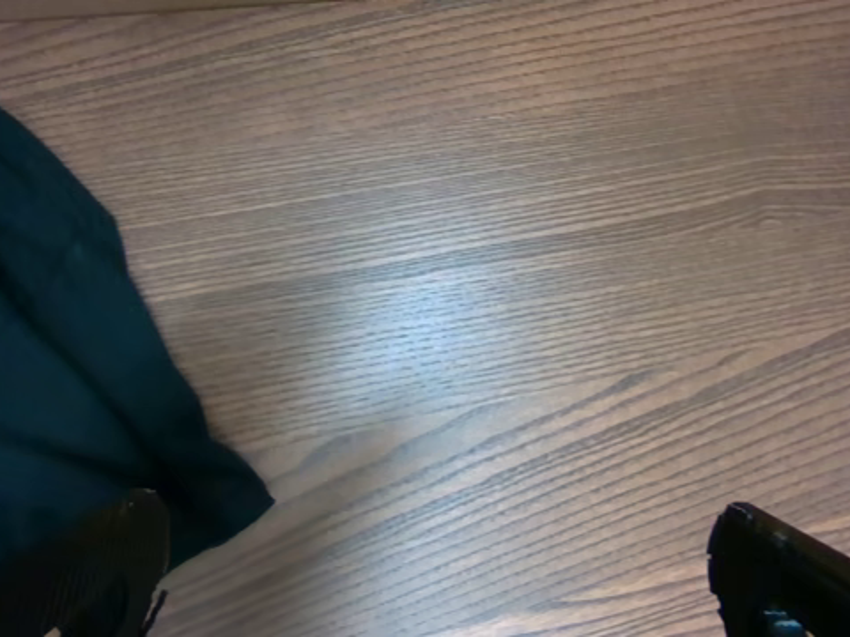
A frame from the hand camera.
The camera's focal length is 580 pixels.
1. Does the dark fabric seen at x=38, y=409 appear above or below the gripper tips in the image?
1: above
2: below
1
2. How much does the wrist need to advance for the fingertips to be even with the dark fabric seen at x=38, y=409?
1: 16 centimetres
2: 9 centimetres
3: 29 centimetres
1
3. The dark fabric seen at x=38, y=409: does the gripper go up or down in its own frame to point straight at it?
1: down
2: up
1
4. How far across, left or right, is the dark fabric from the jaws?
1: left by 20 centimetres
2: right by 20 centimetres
1
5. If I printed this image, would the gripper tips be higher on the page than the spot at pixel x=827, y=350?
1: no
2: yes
1
